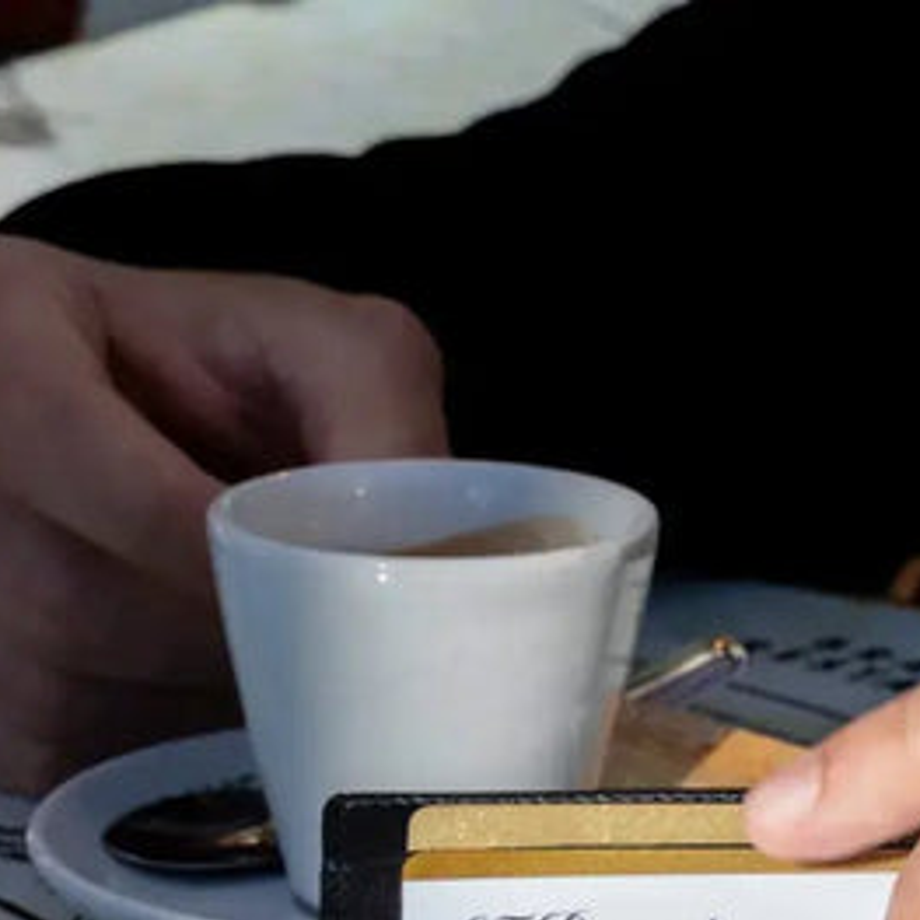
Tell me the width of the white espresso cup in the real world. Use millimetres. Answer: About 58 millimeters.
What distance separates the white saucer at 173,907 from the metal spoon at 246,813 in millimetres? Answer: About 34 millimeters.
